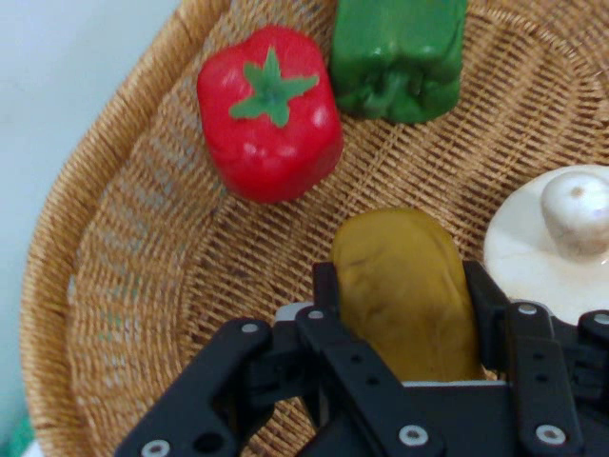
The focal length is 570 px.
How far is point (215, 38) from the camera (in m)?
0.296
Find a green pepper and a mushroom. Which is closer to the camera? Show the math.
Green pepper: at (400, 52), depth ≈ 25.9 cm
Mushroom: at (561, 228), depth ≈ 21.3 cm
Compare the depths: 21.3 < 25.9
Answer: mushroom
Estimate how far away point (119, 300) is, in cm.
29.1
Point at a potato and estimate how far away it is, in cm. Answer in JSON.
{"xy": [405, 291], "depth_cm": 17.2}
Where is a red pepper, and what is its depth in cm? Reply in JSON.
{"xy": [271, 113], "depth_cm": 25.9}
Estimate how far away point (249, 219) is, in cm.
31.5
